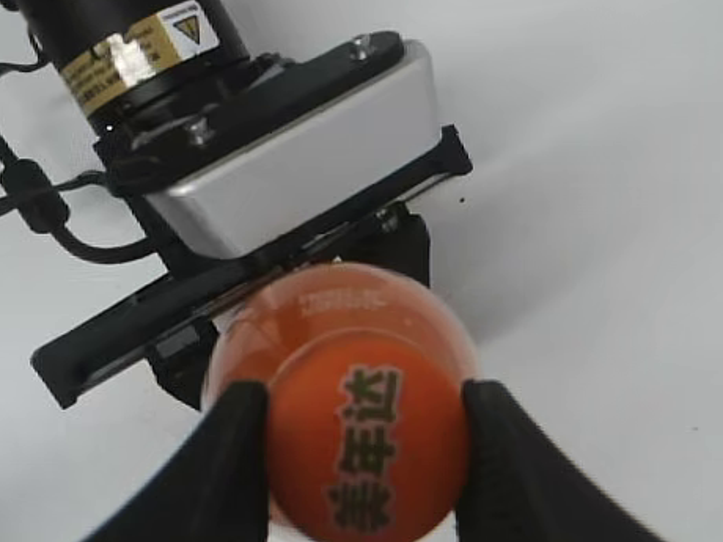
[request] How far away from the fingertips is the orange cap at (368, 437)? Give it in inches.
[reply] 0.7 in
